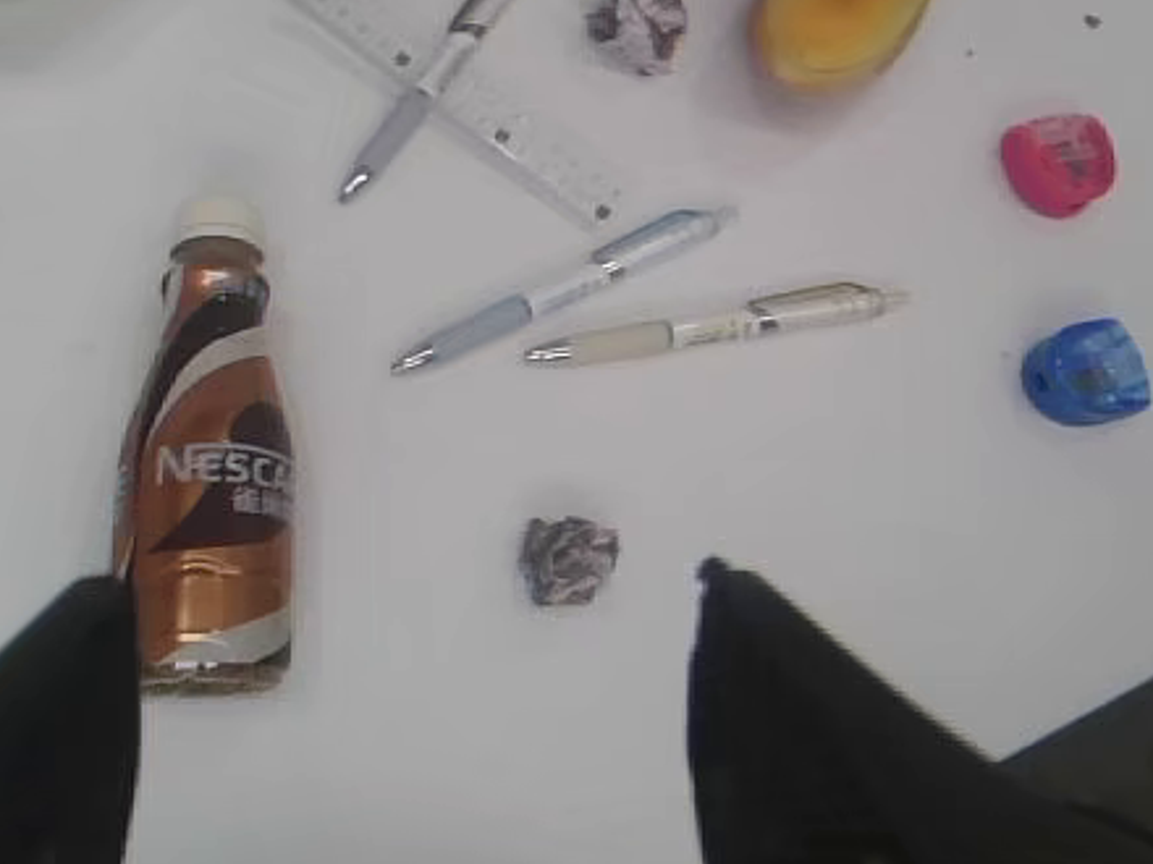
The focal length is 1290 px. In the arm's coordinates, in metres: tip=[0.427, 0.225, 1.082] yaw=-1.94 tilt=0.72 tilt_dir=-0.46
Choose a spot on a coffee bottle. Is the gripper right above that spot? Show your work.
Coffee bottle: at (200, 551)
Going straight down, the gripper lands at: (318, 763)
Gap right in the image ~ -0.039 m
Gap up in the image ~ 0.058 m
Image right, in the arm's axes = (cos(yaw), sin(yaw)) = (cos(-1.94), sin(-1.94)) = (-0.361, -0.933)
Image up, in the arm's axes = (-sin(yaw), cos(yaw)) = (0.933, -0.361)
Move = gap right * image right + gap up * image up = -0.039 * (-0.361, -0.933) + 0.058 * (0.933, -0.361) = (0.068, 0.015) m
New position = tip + move = (0.427, 0.225) + (0.068, 0.015) = (0.495, 0.240) m
Distance to move = sqrt(0.068**2 + 0.015**2) = 0.070 m
Lined up (within 0.02 m)? 0.070 >= 0.02, so no
